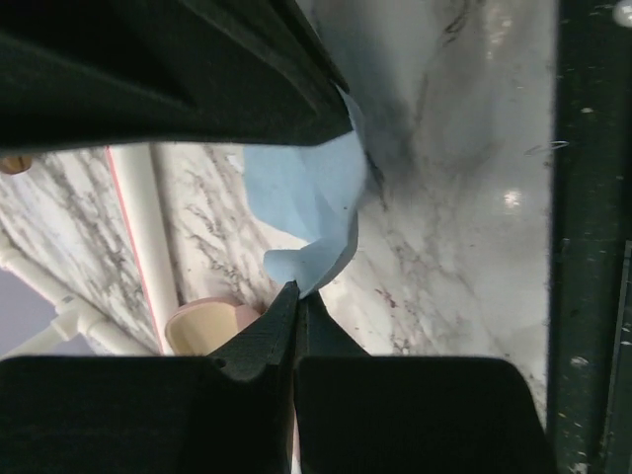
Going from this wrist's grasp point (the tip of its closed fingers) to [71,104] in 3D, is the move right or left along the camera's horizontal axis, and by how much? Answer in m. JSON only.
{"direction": "left", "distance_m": 0.038}

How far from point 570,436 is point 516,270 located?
107 millimetres

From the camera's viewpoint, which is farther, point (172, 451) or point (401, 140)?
point (401, 140)

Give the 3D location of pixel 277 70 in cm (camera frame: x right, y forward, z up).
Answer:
(-0.8, 7.0, 3.1)

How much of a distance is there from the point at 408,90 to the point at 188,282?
0.253 m

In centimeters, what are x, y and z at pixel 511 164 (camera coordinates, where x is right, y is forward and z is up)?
(6.9, 13.8, 2.8)

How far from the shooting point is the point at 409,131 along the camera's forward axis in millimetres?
152

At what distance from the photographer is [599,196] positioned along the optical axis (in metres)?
0.130

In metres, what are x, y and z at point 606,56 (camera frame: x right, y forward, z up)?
(0.083, 0.110, 0.053)

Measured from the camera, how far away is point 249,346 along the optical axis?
85mm

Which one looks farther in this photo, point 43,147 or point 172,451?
point 43,147

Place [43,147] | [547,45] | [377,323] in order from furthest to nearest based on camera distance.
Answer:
1. [377,323]
2. [547,45]
3. [43,147]

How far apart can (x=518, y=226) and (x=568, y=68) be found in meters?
0.057

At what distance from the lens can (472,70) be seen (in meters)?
0.129

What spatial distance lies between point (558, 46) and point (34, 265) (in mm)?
669

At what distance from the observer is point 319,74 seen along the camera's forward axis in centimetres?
7.7

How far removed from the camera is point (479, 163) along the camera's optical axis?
0.144 metres

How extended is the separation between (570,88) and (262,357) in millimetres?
120

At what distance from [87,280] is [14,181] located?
138 mm

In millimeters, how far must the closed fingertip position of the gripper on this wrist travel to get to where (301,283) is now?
9

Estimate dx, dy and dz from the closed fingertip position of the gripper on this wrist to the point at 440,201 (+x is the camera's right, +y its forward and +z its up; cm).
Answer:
(5.8, 1.2, 3.5)

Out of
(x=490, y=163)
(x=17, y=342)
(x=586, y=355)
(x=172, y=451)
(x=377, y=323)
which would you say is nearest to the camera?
(x=172, y=451)

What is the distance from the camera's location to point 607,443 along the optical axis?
185 millimetres

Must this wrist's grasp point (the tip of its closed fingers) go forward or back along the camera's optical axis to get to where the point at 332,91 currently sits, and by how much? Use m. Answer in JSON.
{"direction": "back", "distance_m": 0.068}

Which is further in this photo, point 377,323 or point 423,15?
point 377,323

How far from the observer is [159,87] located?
2.75 inches

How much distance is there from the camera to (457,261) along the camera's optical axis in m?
0.173
